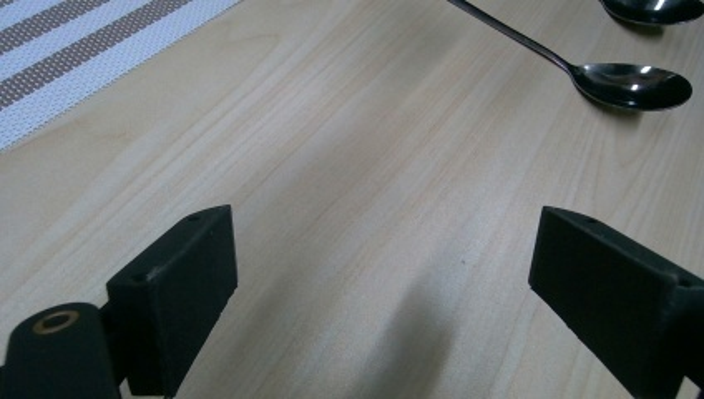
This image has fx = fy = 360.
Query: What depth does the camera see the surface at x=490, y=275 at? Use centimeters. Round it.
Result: around 14 centimeters
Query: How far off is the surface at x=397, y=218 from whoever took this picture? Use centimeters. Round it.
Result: around 14 centimeters
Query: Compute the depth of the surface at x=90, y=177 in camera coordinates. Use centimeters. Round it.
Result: around 13 centimeters
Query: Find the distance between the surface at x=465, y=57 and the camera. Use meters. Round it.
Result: around 0.19 meters
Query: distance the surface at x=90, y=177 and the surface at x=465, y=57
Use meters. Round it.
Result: around 0.18 meters
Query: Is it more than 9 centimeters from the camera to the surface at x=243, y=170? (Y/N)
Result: Y
